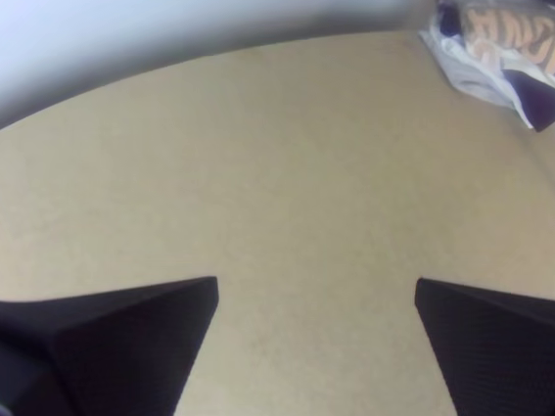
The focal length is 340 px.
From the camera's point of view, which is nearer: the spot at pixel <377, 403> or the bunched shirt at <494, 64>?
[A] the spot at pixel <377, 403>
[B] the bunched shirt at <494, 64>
[A] the spot at pixel <377, 403>
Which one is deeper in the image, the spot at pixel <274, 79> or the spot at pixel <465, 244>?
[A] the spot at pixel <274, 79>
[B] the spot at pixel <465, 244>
[A] the spot at pixel <274, 79>
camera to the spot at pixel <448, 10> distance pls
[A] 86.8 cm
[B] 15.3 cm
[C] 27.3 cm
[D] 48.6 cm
[D] 48.6 cm
